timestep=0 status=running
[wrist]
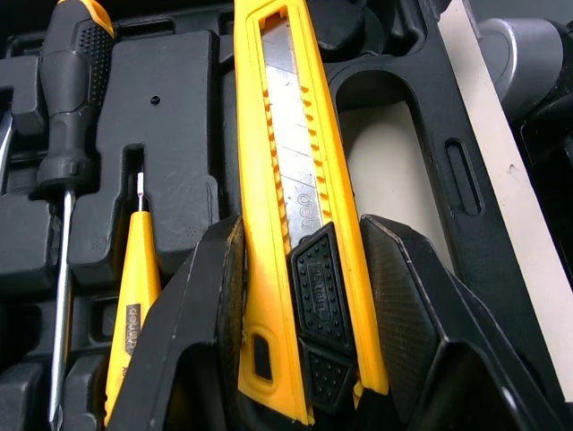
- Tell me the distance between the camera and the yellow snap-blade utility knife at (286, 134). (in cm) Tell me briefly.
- Roughly 10.0 cm from the viewpoint.
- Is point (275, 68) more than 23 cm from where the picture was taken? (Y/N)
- N
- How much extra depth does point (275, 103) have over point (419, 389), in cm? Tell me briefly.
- 4.2 cm behind.
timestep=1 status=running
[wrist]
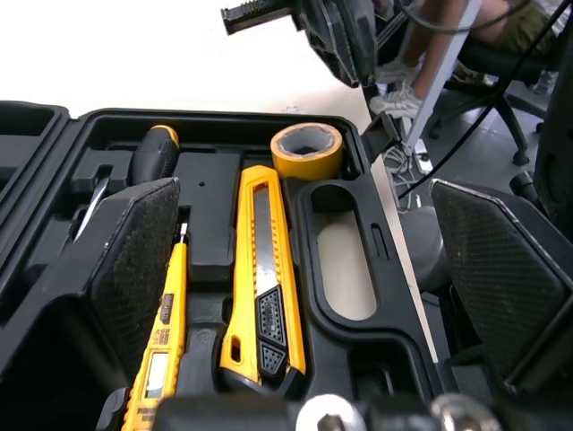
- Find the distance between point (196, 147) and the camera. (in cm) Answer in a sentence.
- Point (196, 147) sits about 25.0 cm away.
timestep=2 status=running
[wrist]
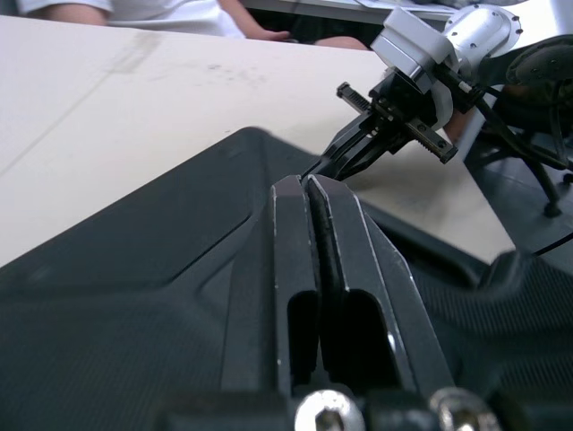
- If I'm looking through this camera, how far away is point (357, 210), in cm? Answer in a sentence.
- It's about 7.2 cm away.
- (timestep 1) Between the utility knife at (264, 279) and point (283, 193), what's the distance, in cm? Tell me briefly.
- ~6.4 cm
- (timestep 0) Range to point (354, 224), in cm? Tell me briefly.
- Estimated at 8.9 cm.
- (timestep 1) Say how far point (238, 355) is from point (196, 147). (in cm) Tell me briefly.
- Best guess: 15.3 cm.
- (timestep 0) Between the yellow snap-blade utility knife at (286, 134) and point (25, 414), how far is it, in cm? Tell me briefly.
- About 10.0 cm.
